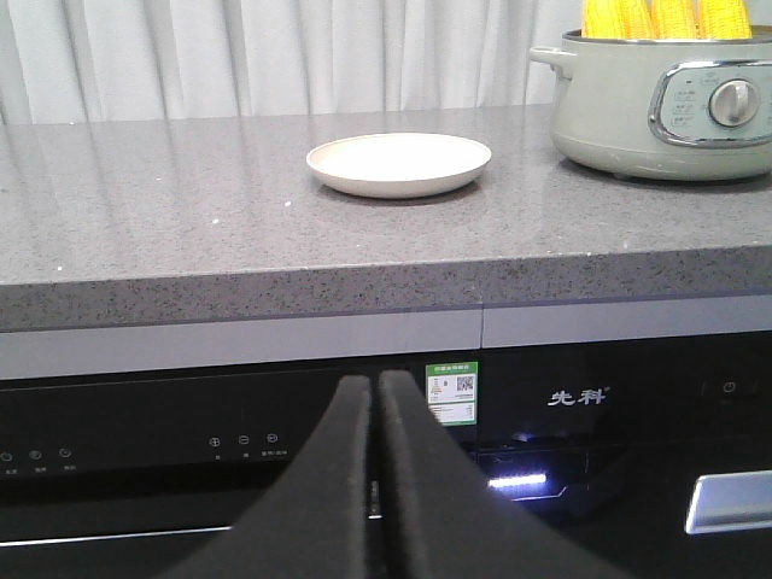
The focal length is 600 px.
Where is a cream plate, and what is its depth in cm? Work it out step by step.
Pixel: (392, 165)
Edge pixels: (309, 165), (484, 165)
Size in the image = 484 − 309 = 175 px
Physical size ≈ 18.5 cm
Distance from the camera = focal length × physical size ÷ size in the image = 600 × 18.5 ÷ 175 = 63.4 cm
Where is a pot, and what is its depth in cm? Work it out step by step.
Pixel: (655, 109)
Edge pixels: (650, 40), (654, 178)
Size in the image = √((654 − 650)² + (178 − 40)²) = 138 px
Physical size ≈ 12.5 cm
Distance from the camera = focal length × physical size ÷ size in the image = 600 × 12.5 ÷ 138 = 54.3 cm
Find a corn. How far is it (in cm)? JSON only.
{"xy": [736, 23], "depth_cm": 63.9}
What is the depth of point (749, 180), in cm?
59.6
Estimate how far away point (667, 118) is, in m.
0.54
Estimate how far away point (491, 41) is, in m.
0.99
